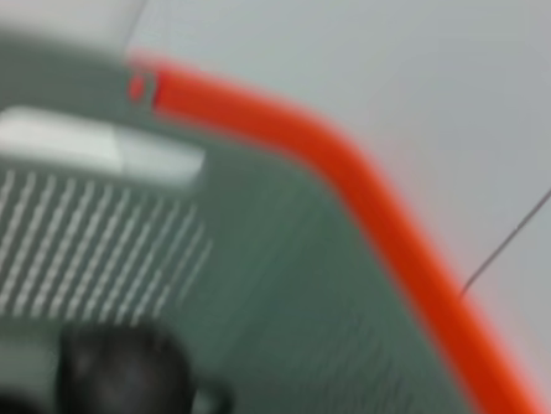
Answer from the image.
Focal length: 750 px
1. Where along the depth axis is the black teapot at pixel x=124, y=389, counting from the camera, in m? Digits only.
0.412
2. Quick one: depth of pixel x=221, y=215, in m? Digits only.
0.428
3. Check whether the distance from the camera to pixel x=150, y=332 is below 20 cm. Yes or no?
no
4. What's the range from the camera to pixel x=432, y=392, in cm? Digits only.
35.6
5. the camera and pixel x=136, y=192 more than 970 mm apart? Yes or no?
no
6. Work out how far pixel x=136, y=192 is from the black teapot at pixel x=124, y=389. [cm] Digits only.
10.9
